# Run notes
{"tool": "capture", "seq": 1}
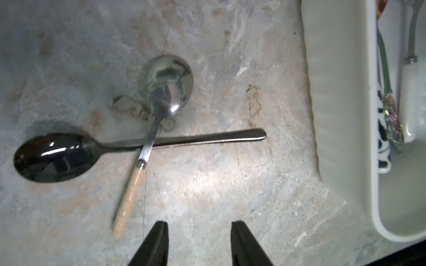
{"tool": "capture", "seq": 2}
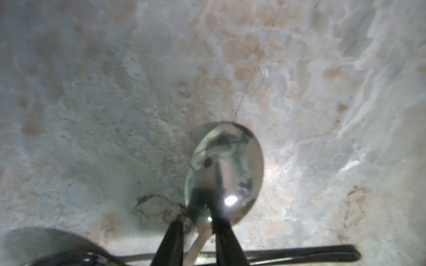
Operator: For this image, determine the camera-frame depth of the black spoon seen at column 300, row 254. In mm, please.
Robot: 115
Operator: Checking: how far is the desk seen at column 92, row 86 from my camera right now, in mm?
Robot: 72
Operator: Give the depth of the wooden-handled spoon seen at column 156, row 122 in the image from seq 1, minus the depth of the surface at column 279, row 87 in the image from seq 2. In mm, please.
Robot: 69
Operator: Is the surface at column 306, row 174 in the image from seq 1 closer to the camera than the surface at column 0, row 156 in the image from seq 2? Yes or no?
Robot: no
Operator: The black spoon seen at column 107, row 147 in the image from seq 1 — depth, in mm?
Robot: 146
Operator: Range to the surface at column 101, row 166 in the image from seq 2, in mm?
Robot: 82
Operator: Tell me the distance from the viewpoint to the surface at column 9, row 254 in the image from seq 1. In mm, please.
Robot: 145
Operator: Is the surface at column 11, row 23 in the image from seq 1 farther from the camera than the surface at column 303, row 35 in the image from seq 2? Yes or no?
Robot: yes
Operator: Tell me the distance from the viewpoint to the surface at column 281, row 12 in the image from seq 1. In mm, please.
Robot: 163
